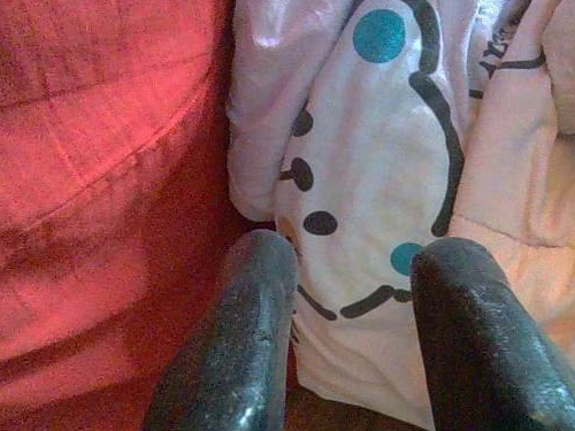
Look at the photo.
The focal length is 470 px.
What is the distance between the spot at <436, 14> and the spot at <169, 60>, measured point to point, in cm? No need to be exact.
~14 cm
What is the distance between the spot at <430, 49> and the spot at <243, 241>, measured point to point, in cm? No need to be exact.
~19 cm
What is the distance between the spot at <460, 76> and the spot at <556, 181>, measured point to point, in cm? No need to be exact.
~8 cm
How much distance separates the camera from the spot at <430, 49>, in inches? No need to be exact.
Roughly 10 in from the viewpoint.
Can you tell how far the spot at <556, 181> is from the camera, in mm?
About 211 mm from the camera.
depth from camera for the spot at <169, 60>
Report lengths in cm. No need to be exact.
Roughly 22 cm.
